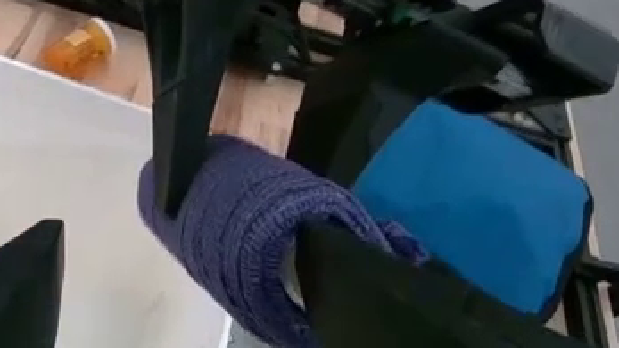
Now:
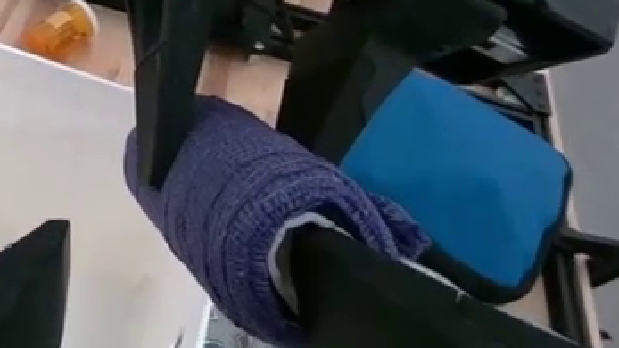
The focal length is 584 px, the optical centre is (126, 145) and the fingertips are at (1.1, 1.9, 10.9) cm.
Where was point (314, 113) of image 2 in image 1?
[325, 143]
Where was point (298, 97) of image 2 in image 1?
[307, 128]
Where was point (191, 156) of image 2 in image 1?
[206, 181]
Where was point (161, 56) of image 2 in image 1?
[178, 93]
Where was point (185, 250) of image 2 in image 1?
[201, 265]
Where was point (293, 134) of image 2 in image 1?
[302, 162]
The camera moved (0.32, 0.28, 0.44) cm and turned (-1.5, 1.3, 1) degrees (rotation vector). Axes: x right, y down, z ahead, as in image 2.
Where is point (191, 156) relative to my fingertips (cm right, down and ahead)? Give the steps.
In image 1: (206, 181)
Lens distortion: small
Without the rotation = (206, 181) rotated by (1.5, -1.3, -1) degrees = (193, 164)
Shift in y = 164 - 156 = 8 px, too small to triangulate
Depth ≈ 14.2 cm
Right of the camera = (x - centre x) * depth / focal length = (191 - 126) * 14.2 / 584 = 1.6 cm
Down from the camera = (y - centre y) * depth / focal length = (156 - 145) * 14.2 / 584 = 0.3 cm
From the fingertips = (right, down, depth) - fingertips = (1.6, 0.3, 14.2) - (1.1, 1.9, 10.9) = (0.5, -1.6, 3.3) cm
Between the fingers? no
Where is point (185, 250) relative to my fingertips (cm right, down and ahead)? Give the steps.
In image 1: (201, 265)
Lens distortion: small
Without the rotation = (201, 265) rotated by (1.5, -1.3, -1) degrees = (189, 248)
Shift in x = 189 - 185 = 4 px, too small to triangulate
Depth ≈ 13.5 cm
Right of the camera = (x - centre x) * depth / focal length = (185 - 126) * 13.5 / 584 = 1.4 cm
Down from the camera = (y - centre y) * depth / focal length = (250 - 145) * 13.5 / 584 = 2.4 cm
From the fingertips = (right, down, depth) - fingertips = (1.4, 2.4, 13.5) - (1.1, 1.9, 10.9) = (0.3, 0.5, 2.6) cm
Between the fingers? no
